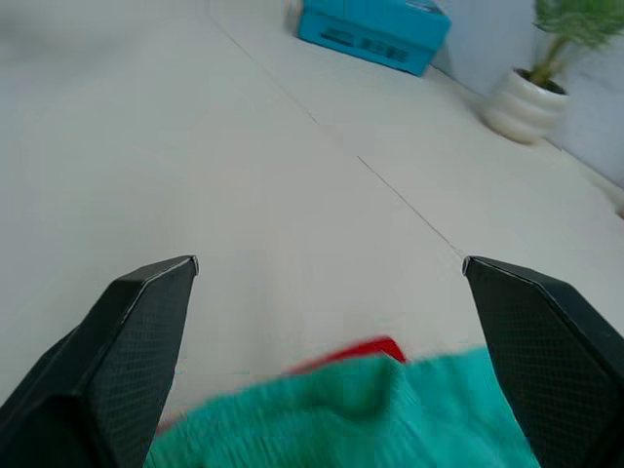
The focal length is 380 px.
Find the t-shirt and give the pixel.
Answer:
(341, 414)

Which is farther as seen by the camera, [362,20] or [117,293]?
[362,20]

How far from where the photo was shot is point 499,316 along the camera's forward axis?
86 mm

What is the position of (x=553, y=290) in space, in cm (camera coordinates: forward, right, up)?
(7.1, 4.5, -1.1)

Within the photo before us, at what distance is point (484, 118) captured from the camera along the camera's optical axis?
58.1cm

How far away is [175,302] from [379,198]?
0.27m

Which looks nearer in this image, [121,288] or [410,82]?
[121,288]

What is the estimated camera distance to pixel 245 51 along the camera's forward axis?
0.51 meters

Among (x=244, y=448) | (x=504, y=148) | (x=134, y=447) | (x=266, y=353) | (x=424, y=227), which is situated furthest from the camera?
(x=504, y=148)

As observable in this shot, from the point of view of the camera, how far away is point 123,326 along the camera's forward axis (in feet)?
0.21

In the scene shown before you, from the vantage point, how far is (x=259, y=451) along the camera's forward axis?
0.14 metres

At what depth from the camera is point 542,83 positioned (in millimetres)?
541

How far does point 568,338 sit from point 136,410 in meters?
0.07

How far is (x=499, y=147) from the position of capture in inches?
20.35

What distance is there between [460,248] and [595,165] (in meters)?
0.41

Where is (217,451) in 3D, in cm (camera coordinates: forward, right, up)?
(13.5, -3.3, -7.8)

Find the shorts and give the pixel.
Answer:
(390, 413)

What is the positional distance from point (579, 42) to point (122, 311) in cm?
62.9

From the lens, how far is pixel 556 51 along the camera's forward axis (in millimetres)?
510
